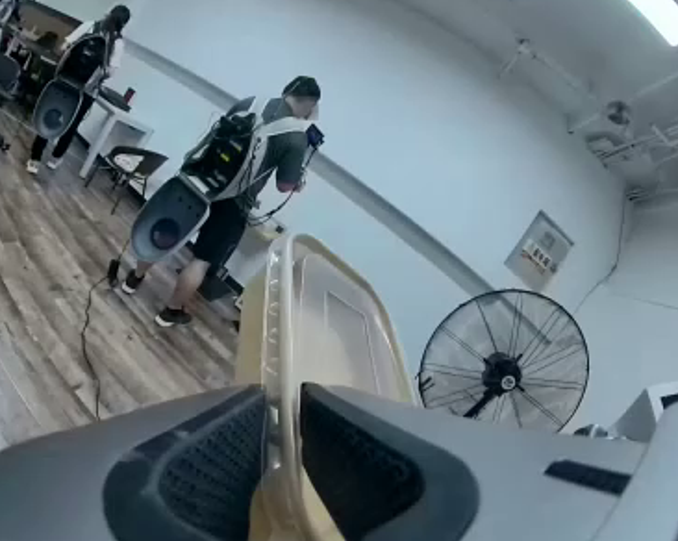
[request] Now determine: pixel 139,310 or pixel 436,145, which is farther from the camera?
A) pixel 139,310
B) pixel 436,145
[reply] B) pixel 436,145
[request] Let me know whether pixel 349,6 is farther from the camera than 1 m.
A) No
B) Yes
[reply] B) Yes
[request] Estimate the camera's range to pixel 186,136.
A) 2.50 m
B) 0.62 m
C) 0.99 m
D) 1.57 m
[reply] A) 2.50 m
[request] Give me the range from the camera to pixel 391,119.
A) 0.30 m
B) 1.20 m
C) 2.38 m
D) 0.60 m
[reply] C) 2.38 m
